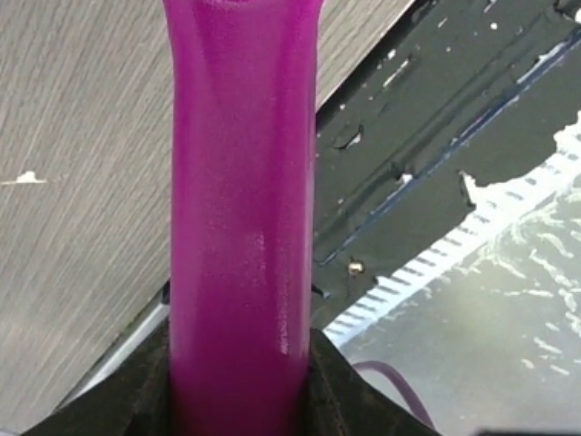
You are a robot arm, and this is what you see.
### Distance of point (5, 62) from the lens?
0.279 metres

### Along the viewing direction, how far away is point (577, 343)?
0.470 metres

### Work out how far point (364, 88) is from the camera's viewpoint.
0.298 metres

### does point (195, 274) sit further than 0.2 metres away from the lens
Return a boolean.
False

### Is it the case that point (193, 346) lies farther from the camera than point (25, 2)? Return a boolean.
False

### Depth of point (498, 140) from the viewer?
0.321 metres

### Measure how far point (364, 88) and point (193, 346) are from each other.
0.212 metres

